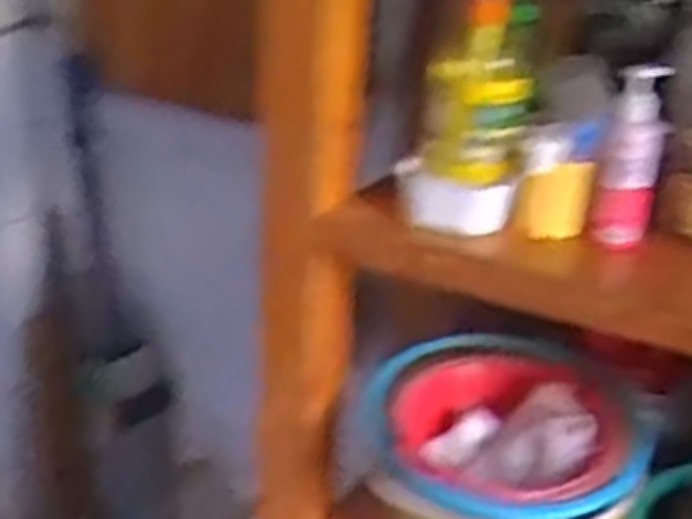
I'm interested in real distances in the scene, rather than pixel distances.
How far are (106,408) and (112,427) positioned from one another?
1.83 inches

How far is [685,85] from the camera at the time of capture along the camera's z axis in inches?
38.55

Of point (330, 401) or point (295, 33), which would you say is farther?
point (330, 401)

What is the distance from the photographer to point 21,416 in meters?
1.765

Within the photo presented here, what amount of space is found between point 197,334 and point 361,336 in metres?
0.497

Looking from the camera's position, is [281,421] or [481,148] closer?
[481,148]

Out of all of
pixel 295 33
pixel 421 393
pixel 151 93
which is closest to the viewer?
pixel 295 33

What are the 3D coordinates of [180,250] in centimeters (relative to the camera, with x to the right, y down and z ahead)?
(-24.8, -1.5, 162.1)

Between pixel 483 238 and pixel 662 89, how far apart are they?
0.215 metres

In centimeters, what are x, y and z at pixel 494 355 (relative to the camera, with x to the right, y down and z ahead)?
(16.8, 10.9, 119.7)

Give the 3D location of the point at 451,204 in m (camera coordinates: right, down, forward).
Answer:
(0.101, -0.052, 1.013)

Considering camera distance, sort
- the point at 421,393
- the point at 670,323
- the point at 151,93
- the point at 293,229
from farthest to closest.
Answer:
1. the point at 151,93
2. the point at 421,393
3. the point at 293,229
4. the point at 670,323

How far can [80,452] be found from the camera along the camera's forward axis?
5.827 ft

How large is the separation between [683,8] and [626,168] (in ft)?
0.942

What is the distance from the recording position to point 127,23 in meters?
1.493

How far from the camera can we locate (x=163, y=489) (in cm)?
174.2

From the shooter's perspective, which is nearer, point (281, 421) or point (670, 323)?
point (670, 323)

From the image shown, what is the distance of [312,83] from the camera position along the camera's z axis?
3.300 ft

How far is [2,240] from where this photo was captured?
64.83 inches

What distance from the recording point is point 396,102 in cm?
123.5

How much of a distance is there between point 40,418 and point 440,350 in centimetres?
84.8

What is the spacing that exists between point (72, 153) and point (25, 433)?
1.642ft

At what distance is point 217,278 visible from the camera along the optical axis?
1.640 meters
